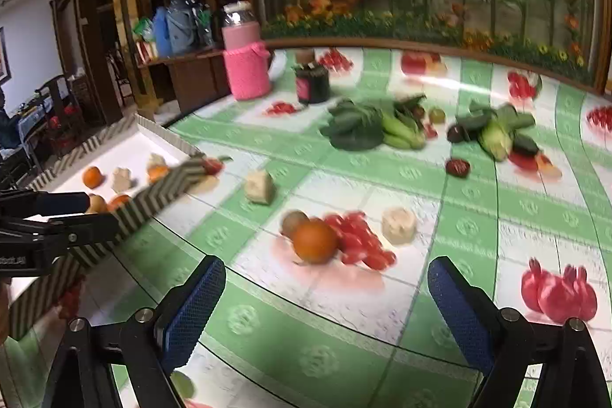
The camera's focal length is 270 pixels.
I'd like to know the width of the brown round fruit at pixel (314, 240). I need it in cm. Number only.
3.2
